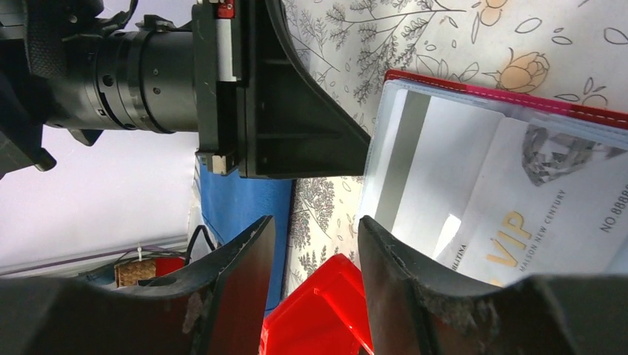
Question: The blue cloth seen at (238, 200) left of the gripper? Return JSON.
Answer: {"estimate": true}

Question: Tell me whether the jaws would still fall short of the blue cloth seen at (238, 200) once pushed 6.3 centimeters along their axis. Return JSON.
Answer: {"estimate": true}

